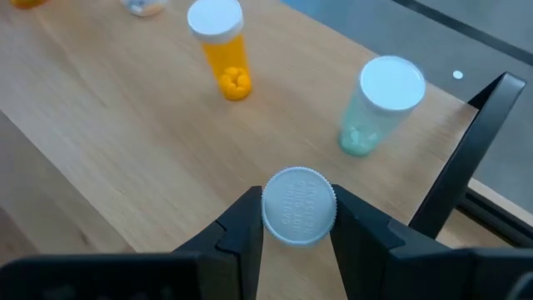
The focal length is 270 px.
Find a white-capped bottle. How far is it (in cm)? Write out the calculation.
Location: (298, 205)
Endpoints: (299, 167), (299, 246)
Apparent size = 246 - 167 = 79 px
True size: about 2.6 cm
Distance from the camera = focal length * true size / apparent size = 270 * 2.6 / 79 = 8.9 cm
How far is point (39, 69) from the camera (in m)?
0.20
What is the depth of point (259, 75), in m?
0.19
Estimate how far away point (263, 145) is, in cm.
16.9
